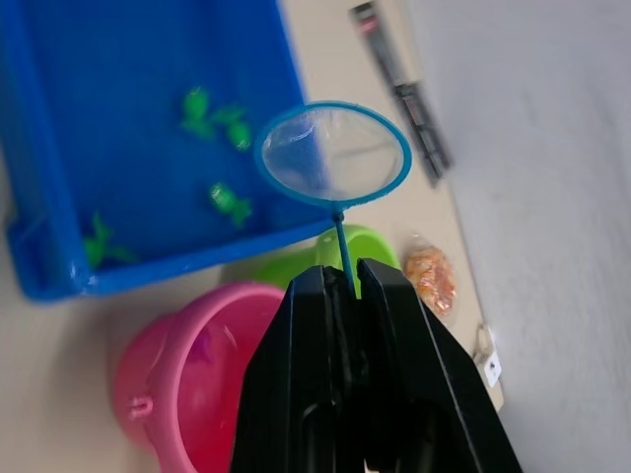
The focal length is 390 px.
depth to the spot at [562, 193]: 23.2 inches
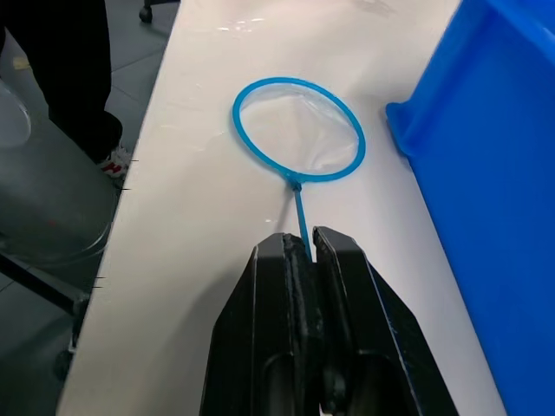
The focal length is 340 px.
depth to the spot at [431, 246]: 6.5 inches
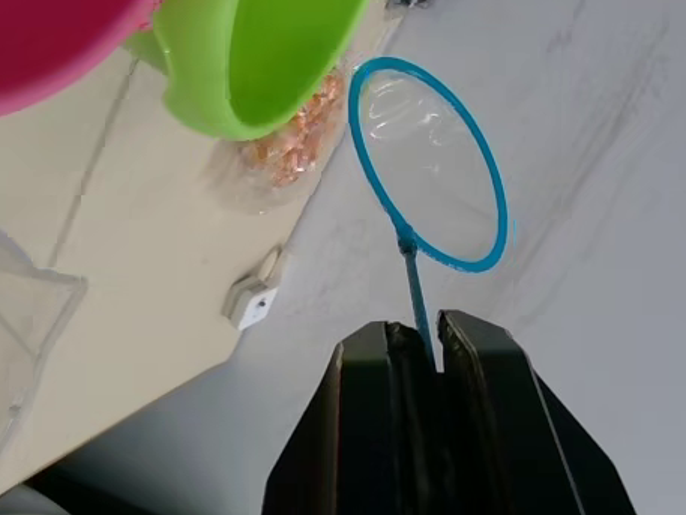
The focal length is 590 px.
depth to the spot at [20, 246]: 12.2 inches
